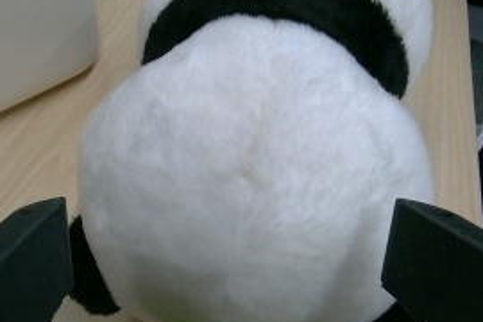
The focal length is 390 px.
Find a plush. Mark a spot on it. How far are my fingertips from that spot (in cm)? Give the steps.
Where the fingertips would meet: at (226, 217), depth ≈ 11.4 cm
Plush: at (254, 151), depth ≈ 10.9 cm
Ahead = object depth - fingertip depth = 10.9 - 11.4 = -0.5 cm
Right of the fingertips ≈ 0.8 cm
Down from the fingertips ≈ -1.9 cm
Straight-line distance = √(ahead² + right² + down²) = √((-0.5)² + 0.8² + (-1.9)²) = 2.1 cm
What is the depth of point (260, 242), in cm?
10.5
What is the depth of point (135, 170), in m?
0.118
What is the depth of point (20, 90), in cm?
25.0
